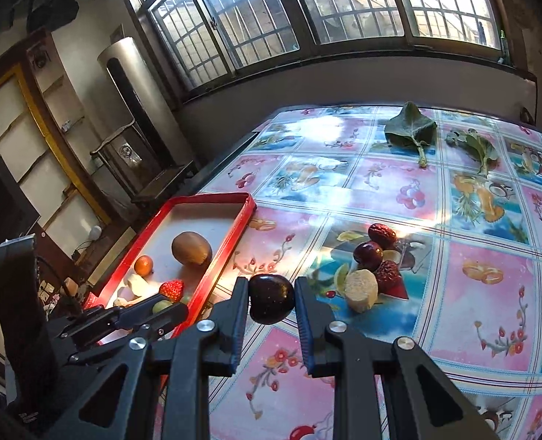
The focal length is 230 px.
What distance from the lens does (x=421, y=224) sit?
0.21 metres

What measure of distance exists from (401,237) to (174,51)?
7.499 ft

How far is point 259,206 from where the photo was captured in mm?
339

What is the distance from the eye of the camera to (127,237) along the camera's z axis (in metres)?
1.50

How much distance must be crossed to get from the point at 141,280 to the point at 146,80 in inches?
72.71

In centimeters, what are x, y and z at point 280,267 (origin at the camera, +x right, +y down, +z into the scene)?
(1.1, 5.2, 24.4)

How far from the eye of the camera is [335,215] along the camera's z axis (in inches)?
10.68

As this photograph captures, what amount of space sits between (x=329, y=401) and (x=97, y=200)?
2.11 meters

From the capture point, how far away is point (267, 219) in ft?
1.02

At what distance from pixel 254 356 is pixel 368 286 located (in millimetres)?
118

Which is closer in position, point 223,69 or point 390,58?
point 390,58

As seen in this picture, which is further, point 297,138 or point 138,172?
point 138,172

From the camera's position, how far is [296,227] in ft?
0.92

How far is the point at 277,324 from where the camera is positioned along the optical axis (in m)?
0.20

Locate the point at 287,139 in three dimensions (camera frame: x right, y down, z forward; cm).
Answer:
(3.8, -18.4, 49.0)

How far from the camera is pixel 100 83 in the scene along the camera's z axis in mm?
1275

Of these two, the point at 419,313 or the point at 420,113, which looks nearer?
the point at 419,313
